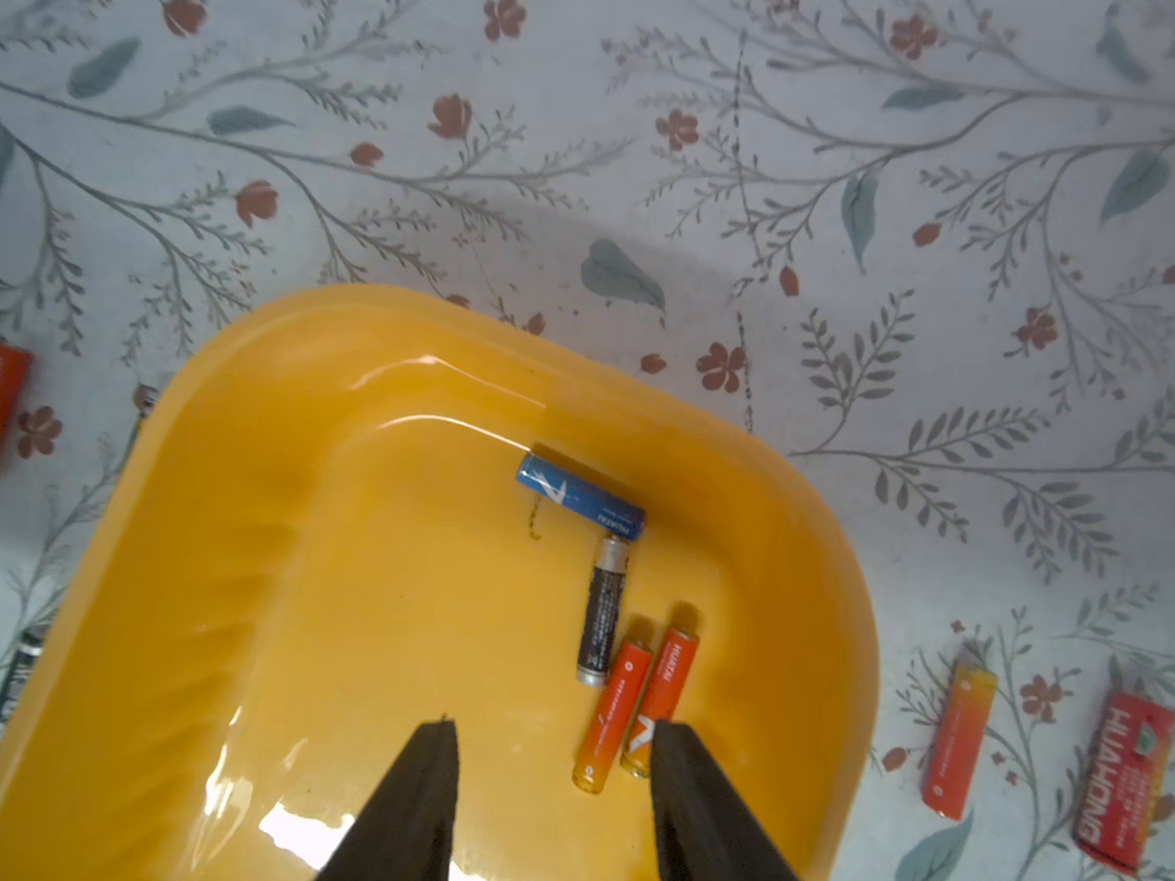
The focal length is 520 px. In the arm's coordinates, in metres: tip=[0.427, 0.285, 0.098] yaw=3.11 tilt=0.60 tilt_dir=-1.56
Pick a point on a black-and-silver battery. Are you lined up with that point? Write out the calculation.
Black-and-silver battery: pixel (607, 580)
Going straight down, the gripper lands at: (560, 658)
Offset right in the image ≈ 0.015 m
Offset up in the image ≈ 0.024 m
Image right, in the arm's axes = (cos(yaw), sin(yaw)) = (cos(3.11), sin(3.11)) = (-1.000, 0.032)
Image up, in the arm's axes = (-sin(yaw), cos(yaw)) = (-0.032, -1.000)
Move = offset right × image right + offset up × image up = 0.015 × (-1.000, 0.032) + 0.024 × (-0.032, -1.000) = (-0.016, -0.024) m
New position = tip + move = (0.427, 0.285) + (-0.016, -0.024) = (0.411, 0.261) m
Length of the move = √((-0.016)² + (-0.024)²) = 0.029 m
Lined up (within 0.02 m)? 0.029 ≥ 0.02, so no
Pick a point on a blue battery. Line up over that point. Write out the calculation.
Blue battery: pixel (560, 485)
Going straight down, the gripper lands at: (560, 658)
Offset right in the image ≈ 0.000 m
Offset up in the image ≈ 0.052 m
Image right, in the arm's axes = (cos(yaw), sin(yaw)) = (cos(3.11), sin(3.11)) = (-1.000, 0.032)
Image up, in the arm's axes = (-sin(yaw), cos(yaw)) = (-0.032, -1.000)
Move = offset right × image right + offset up × image up = 0.000 × (-1.000, 0.032) + 0.052 × (-0.032, -1.000) = (-0.002, -0.052) m
New position = tip + move = (0.427, 0.285) + (-0.002, -0.052) = (0.425, 0.233) m
Length of the move = √((-0.002)² + (-0.052)²) = 0.052 m
Lined up to begin with (within 0.02 m)? 0.052 ≥ 0.02, so no
